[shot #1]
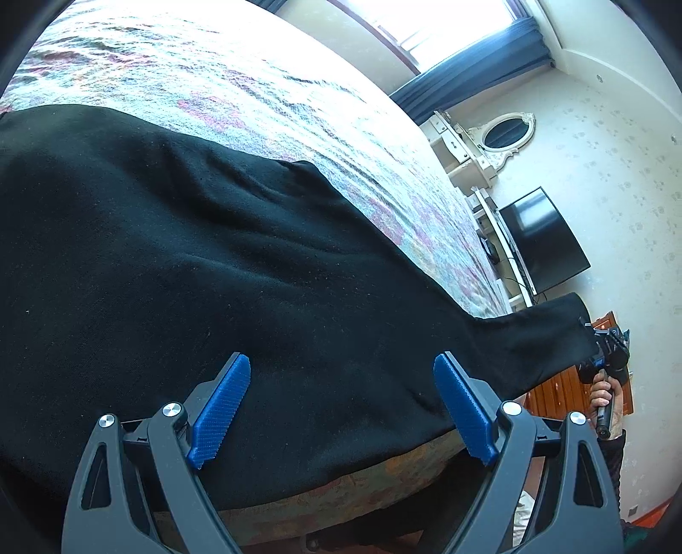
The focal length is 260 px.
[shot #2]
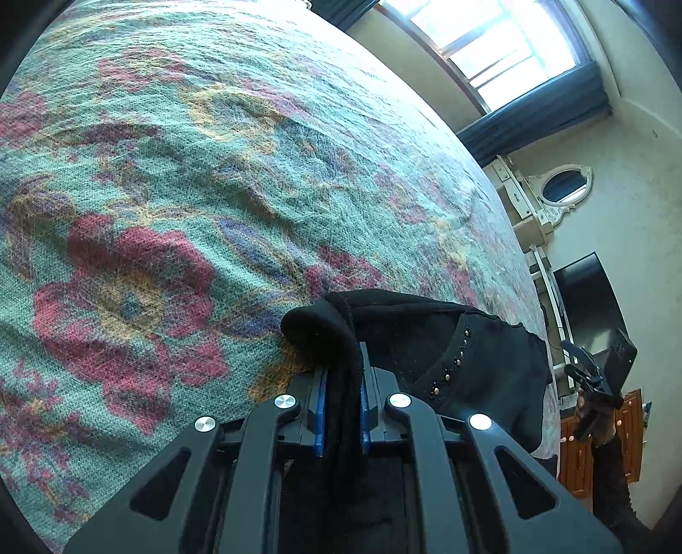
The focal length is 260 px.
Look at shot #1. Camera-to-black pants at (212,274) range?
Approximately 128mm.

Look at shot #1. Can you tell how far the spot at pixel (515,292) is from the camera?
Approximately 1586mm.

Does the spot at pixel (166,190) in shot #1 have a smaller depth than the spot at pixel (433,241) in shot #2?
Yes.

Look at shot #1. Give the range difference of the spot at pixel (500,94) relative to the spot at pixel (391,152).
Approximately 1700mm.

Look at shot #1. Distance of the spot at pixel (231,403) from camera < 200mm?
Yes.

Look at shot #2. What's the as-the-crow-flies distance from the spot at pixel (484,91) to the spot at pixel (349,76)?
Approximately 3119mm.

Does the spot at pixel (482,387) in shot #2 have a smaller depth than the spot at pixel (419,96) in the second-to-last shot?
Yes.

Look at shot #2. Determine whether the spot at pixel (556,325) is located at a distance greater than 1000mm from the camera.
Yes.

